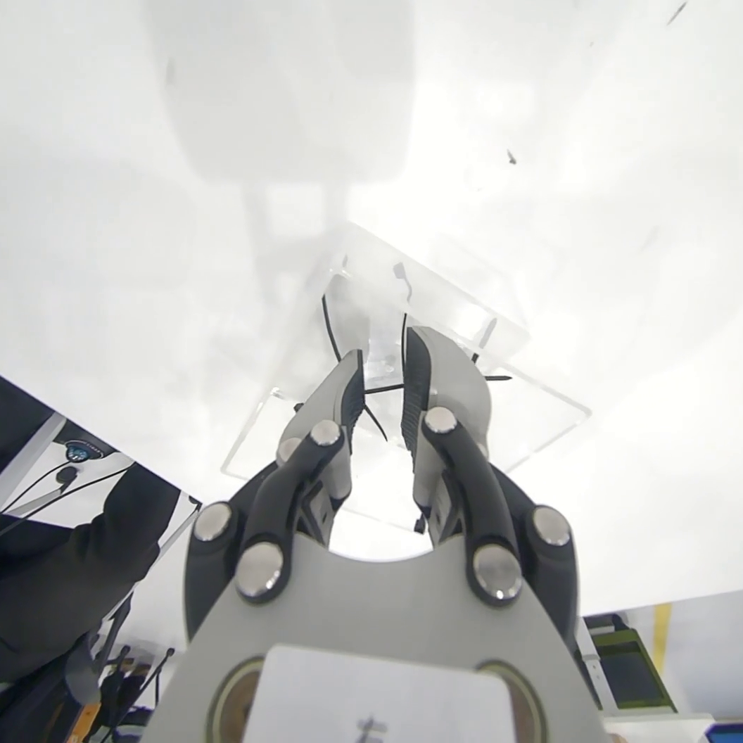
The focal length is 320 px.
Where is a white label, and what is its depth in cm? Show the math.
Position in the image: (310, 695)
Endpoints: (256, 694), (509, 694)
Size in pixels = 509 - 256 = 253 px
Real size ≈ 3.5 cm
Depth = focal length · real size / size in pixels = 320 · 3.5 / 253 = 4.4 cm
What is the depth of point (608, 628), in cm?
210.0
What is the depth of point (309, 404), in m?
0.10
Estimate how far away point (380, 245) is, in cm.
11.4
